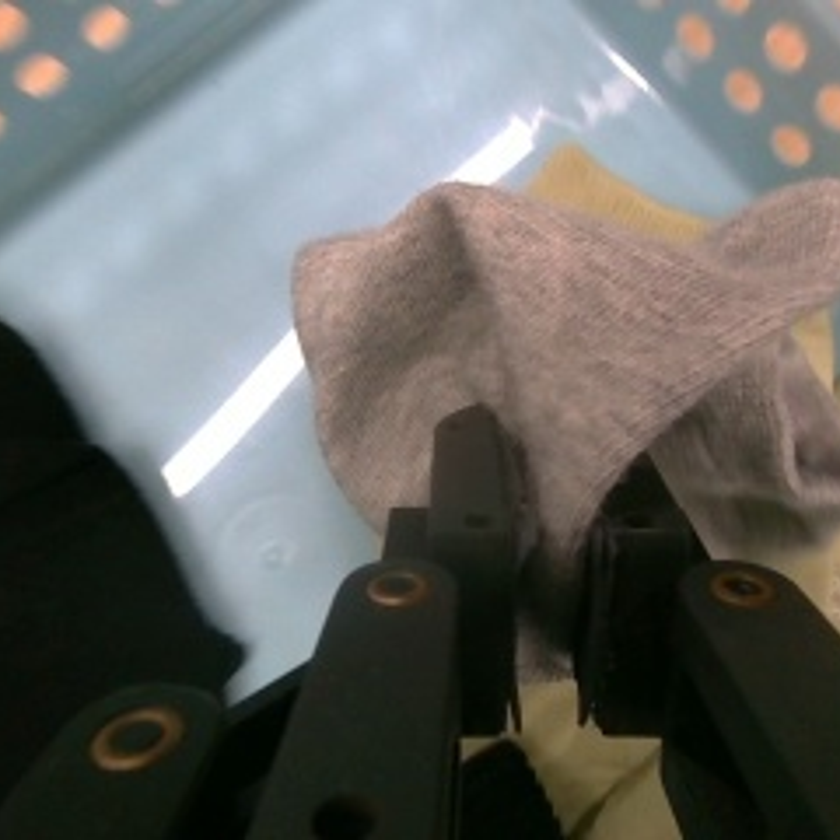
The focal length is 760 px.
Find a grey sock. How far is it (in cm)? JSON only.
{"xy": [502, 306], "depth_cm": 9.8}
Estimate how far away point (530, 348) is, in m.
0.097
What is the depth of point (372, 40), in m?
0.166
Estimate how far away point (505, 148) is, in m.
0.169
